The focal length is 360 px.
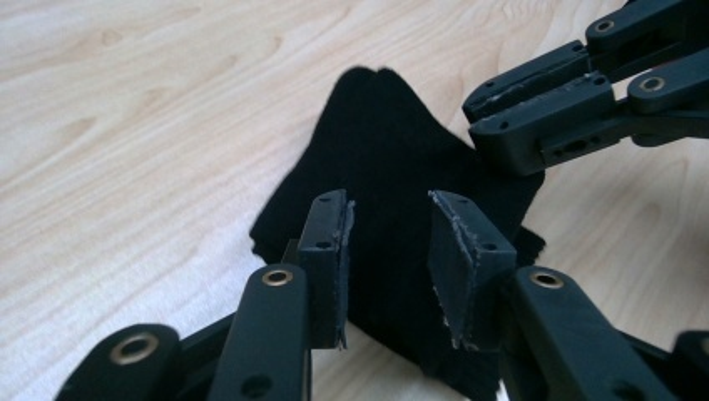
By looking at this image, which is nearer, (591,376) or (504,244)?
(591,376)

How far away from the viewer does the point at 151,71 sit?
203 mm

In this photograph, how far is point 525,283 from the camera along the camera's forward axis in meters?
0.067

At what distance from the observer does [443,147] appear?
0.163 metres

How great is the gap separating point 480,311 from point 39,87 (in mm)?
234

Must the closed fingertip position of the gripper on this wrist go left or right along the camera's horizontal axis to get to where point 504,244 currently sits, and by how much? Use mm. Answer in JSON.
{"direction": "right", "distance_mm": 21}

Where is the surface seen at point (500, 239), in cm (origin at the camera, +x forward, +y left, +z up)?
(7.6, -3.1, -0.8)

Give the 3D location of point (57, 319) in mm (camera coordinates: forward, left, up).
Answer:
(127, 105, -42)

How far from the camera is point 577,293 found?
0.210 ft

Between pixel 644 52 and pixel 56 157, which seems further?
pixel 56 157

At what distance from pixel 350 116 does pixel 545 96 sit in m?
0.090

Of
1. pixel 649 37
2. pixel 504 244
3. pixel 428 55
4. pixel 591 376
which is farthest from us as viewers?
pixel 428 55

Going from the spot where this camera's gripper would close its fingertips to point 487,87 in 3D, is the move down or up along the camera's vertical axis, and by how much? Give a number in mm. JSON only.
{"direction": "up", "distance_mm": 44}

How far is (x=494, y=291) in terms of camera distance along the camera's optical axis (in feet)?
0.242

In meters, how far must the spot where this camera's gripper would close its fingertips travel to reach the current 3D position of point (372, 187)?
0.043

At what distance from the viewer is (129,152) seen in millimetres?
170

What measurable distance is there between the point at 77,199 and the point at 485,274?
16.6cm

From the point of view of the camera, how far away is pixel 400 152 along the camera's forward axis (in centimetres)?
16.2

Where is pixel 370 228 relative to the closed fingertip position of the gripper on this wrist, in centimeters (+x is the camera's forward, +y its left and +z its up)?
(2.7, 0.4, -0.3)

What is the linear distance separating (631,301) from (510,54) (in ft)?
0.576

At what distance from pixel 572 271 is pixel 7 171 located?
0.252m

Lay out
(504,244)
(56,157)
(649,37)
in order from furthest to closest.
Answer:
(56,157)
(649,37)
(504,244)

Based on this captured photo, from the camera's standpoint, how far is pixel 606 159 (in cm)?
20.3

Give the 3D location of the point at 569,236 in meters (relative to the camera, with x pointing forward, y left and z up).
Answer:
(0.170, -0.101, -0.017)

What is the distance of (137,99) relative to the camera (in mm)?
189

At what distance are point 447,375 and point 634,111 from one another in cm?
9.3

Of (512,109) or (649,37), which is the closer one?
(512,109)
